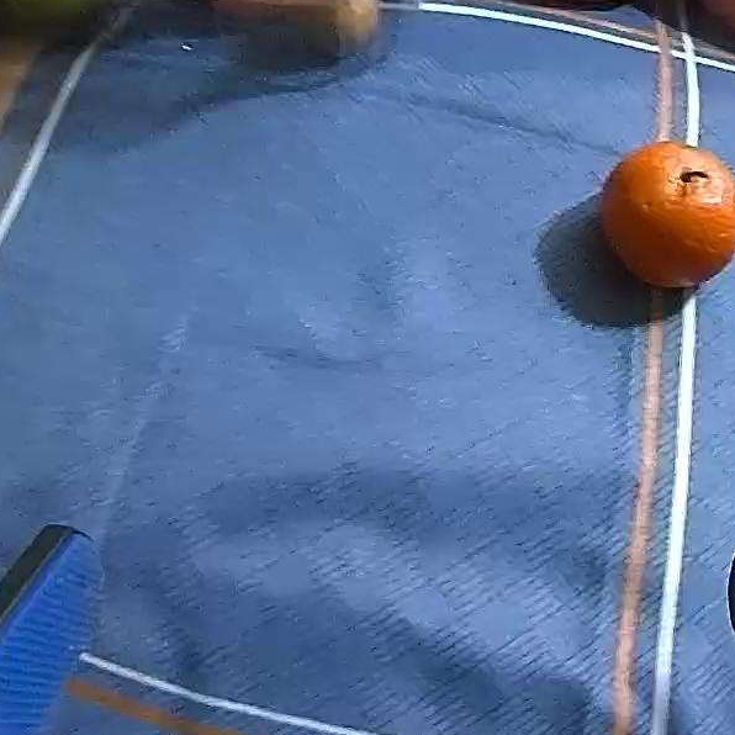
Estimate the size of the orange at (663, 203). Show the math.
Actual span ≈ 3.9 cm
Edges: (623, 159), (723, 269)
Apparent span = sqrt((723 - 623)^2 + (269 - 159)^2) = 149 px
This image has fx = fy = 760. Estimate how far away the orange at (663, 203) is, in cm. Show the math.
Distance = focal length * actual span / apparent span = 760 * 3.9 / 149 = 19.9 cm
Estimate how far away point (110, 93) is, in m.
0.23
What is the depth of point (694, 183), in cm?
18.4
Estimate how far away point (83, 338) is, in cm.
18.8
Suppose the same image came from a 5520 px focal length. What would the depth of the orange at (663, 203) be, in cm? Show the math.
Distance = focal length * actual span / apparent span = 5520 * 3.9 / 149 = 144.5 cm
